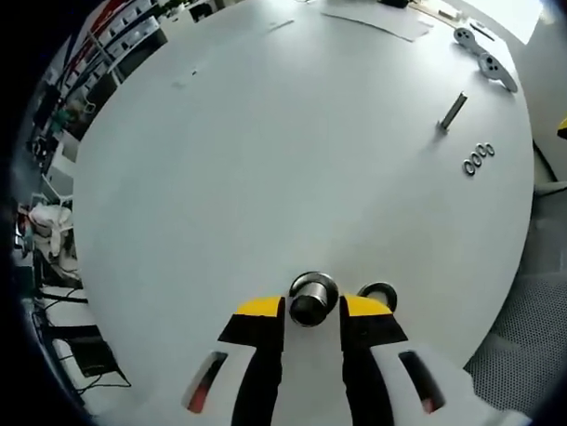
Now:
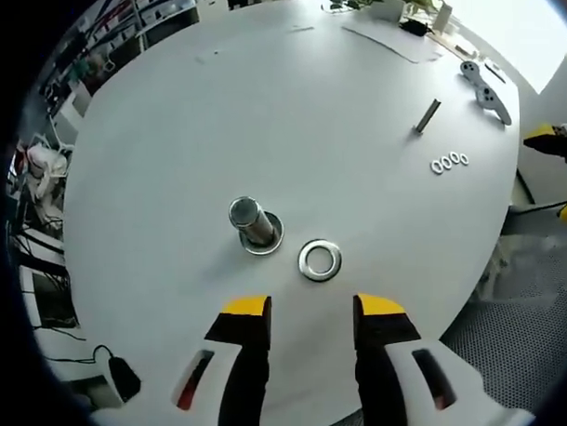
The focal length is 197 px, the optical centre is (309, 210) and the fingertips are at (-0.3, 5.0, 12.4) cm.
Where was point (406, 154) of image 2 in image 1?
[437, 158]
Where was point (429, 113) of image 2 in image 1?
[455, 108]
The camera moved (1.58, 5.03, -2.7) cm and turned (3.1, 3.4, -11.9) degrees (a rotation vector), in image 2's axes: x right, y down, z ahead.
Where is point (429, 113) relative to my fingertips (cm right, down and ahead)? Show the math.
Same point in image 1: (455, 108)
Lens distortion: too large to triangulate
Depth by eye ≈ 18.2 cm
Right of the camera ≈ 14.4 cm
Down from the camera ≈ -11.6 cm
From the fingertips = (right, down, depth) - fingertips = (14.4, -11.6, 18.2) - (-0.3, 5.0, 12.4) = (14.7, -16.6, 5.8) cm
Between the fingers? no
